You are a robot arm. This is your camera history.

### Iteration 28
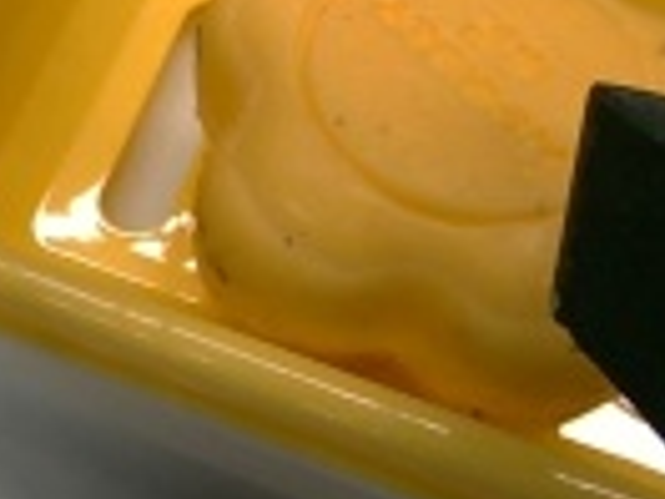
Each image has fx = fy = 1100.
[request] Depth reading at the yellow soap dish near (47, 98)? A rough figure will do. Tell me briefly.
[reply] Around 15 centimeters.
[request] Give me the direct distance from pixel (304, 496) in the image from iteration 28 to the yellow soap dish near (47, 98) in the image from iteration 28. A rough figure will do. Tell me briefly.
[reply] Best guess: 6 centimeters.
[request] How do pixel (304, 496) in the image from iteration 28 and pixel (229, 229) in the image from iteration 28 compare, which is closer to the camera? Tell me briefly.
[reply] Pretty sure it's pixel (229, 229) in the image from iteration 28.

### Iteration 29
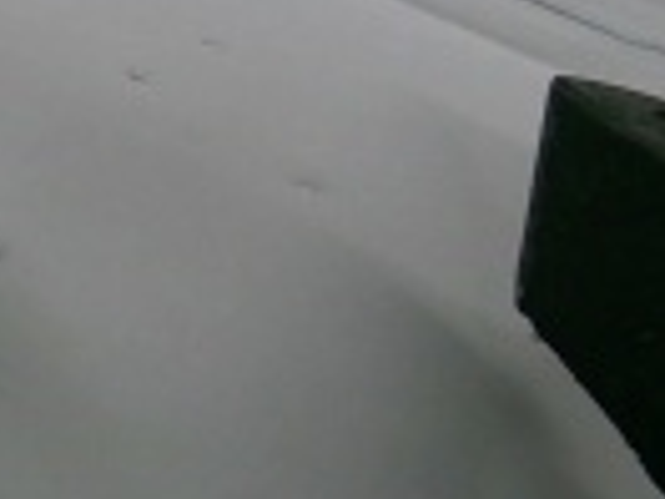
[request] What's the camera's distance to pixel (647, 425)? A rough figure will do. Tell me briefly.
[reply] The depth is 9 centimeters.
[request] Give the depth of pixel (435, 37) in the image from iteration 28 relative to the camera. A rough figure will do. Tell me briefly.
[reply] The depth is 13 centimeters.
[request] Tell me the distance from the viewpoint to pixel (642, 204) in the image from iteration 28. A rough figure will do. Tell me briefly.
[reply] I'd estimate 9 centimeters.
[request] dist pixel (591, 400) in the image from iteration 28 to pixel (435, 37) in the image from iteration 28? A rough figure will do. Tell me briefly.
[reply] Somewhere around 4 centimeters.
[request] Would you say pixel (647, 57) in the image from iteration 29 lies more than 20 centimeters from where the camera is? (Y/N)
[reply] N.
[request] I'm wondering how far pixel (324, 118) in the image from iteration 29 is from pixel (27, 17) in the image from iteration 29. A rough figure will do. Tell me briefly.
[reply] Looks like 4 centimeters.
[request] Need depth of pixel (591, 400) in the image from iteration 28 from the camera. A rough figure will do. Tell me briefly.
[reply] Close to 13 centimeters.
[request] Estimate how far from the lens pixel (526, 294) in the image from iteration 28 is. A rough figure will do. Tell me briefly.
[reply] It's about 12 centimeters away.
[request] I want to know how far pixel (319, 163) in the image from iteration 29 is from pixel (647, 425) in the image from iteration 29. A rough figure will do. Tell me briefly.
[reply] Somewhere around 5 centimeters.
